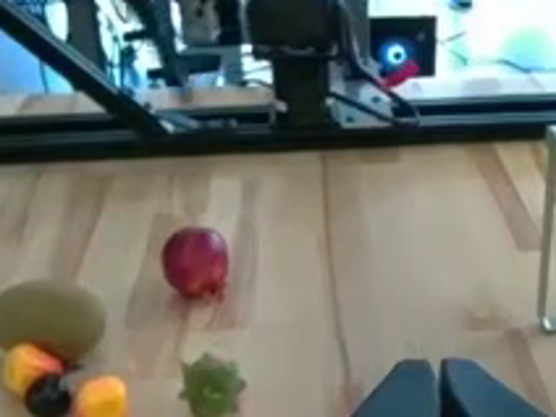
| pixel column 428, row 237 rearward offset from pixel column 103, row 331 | 4.3 inches |
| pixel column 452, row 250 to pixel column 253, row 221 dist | 6.4 inches |
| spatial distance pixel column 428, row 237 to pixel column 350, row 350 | 6.1 inches |
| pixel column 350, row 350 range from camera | 21.1 inches |
